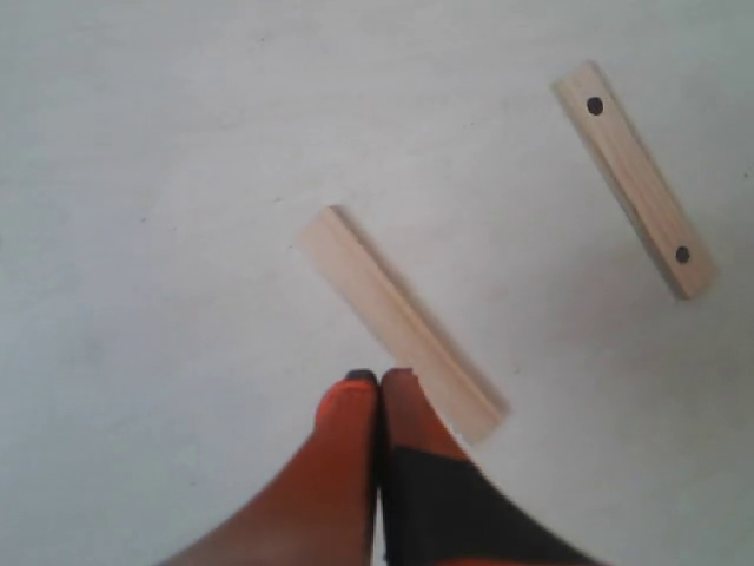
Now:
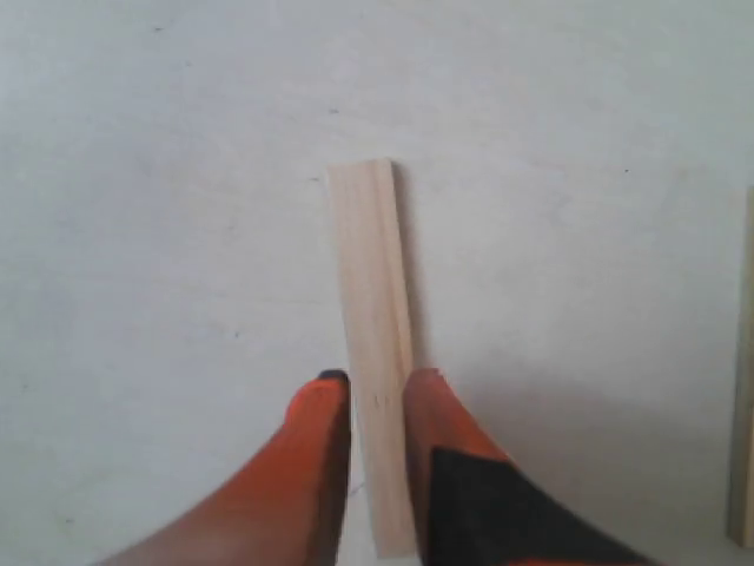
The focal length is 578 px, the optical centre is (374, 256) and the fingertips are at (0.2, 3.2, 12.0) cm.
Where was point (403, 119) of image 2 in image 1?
[323, 177]
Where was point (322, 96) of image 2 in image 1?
[267, 192]
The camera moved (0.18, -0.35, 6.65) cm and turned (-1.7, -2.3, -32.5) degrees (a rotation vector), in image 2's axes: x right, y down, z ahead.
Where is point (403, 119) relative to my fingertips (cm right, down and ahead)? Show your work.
Same point in image 1: (323, 177)
Lens distortion: small
Corrected for the turn = (323, 177) rotated by (1.7, 2.3, 32.5) degrees = (400, 152)
Shift in y = 152 - 119 = 33 px
Pixels from centre = 152 - 256 = -104 px
Depth = (focal length · move down - pixels from centre · move ahead) / shift = (578 · (-0.35) - (-104) · 6.65) / 33 = (-202.3 - (-691.6)) / 33 = 489.3 / 33 = 14.8 cm
Right of the camera = (x - centre x) · depth / focal length = (403 - 374) · 14.8 / 578 = 0.7 cm
Down from the camera = (y - centre y) · depth / focal length = (119 - 256) · 14.8 / 578 = -3.5 cm
From the fingertips = (right, down, depth) - fingertips = (0.7, -3.5, 14.8) - (0.2, 3.2, 12.0) = (0.5, -6.7, 2.8) cm
Would the fingertips close on that exact spot? no
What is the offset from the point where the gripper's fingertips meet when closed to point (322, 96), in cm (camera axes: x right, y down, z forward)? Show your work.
Same point in image 1: (267, 192)
Lens distortion: small
Corrected for the turn = (267, 192) rotated by (1.7, 2.3, 32.5) degrees = (345, 135)
Shift in y = 135 - 96 = 39 px
Pixels from centre = 135 - 256 = -121 px
Depth = (focal length · move down - pixels from centre · move ahead) / shift = (578 · (-0.35) - (-121) · 6.65) / 39 = (-202.3 - (-804.65)) / 39 = 602.35 / 39 = 15.4 cm
Right of the camera = (x - centre x) · depth / focal length = (322 - 374) · 15.4 / 578 = -1.4 cm
Down from the camera = (y - centre y) · depth / focal length = (96 - 256) · 15.4 / 578 = -4.3 cm
From the fingertips = (right, down, depth) - fingertips = (-1.4, -4.3, 15.4) - (0.2, 3.2, 12.0) = (-1.6, -7.5, 3.4) cm
Would the fingertips close on that exact spot? no
